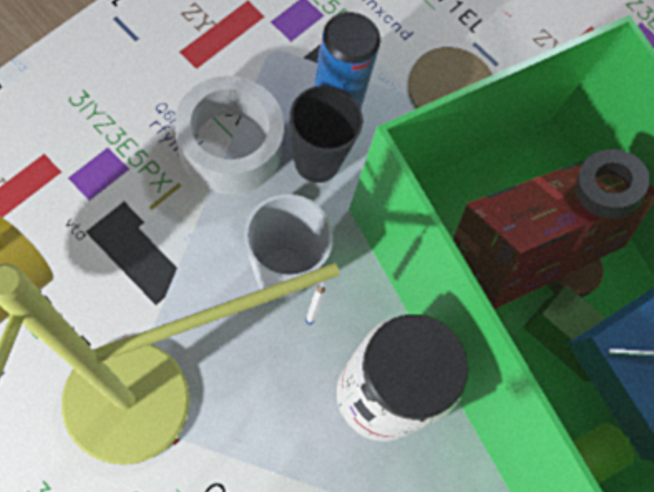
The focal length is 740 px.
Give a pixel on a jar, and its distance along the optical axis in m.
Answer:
(402, 378), 0.563 m

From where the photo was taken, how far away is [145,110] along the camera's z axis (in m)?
0.787

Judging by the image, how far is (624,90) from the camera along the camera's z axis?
0.716 m

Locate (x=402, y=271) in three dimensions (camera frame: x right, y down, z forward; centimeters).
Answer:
(7.1, 2.5, 70.5)

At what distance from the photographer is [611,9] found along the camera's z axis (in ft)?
2.946

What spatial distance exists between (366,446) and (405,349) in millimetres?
164

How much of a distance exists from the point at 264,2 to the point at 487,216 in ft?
1.243

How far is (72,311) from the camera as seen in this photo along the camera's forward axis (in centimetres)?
70.5

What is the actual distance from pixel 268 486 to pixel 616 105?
491 millimetres

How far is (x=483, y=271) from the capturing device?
2.149ft

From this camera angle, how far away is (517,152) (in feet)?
2.673

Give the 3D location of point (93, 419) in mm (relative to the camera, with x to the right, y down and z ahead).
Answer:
(-210, 157, 659)

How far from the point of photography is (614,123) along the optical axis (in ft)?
2.448

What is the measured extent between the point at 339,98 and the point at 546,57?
0.191 m

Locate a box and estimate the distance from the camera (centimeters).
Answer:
(540, 233), 63.7 centimeters

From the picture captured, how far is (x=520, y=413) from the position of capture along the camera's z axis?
1.944 feet
